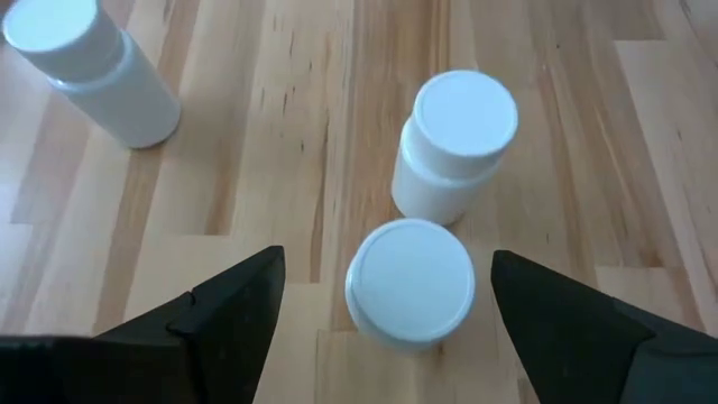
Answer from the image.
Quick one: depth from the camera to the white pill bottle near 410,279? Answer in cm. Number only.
10.3
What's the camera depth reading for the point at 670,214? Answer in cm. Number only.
18.3
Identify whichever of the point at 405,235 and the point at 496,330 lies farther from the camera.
point at 496,330
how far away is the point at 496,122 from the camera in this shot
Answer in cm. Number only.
12.2
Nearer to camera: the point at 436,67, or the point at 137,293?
point at 137,293
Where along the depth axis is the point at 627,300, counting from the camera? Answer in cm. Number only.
16.8
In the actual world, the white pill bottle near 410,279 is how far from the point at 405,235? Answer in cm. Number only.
1.4
